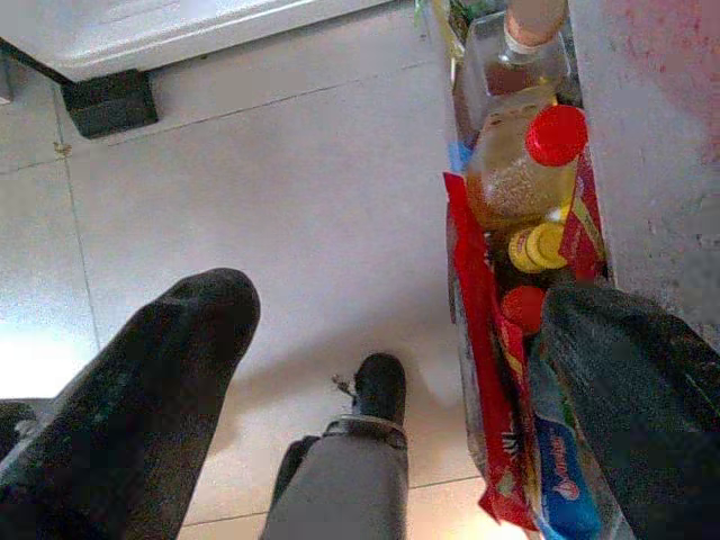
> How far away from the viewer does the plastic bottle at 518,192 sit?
Depth: 363 millimetres.
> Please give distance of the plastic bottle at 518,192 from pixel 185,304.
My estimate is 331 millimetres.
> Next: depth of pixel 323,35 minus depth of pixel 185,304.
It's 596 millimetres deeper.
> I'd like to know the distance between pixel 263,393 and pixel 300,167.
roughly 333 millimetres
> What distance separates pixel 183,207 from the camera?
Pixel 183,207 sits about 678 millimetres away.
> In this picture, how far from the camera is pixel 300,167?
668 millimetres from the camera.
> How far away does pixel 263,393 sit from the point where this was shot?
It's 652 millimetres away.
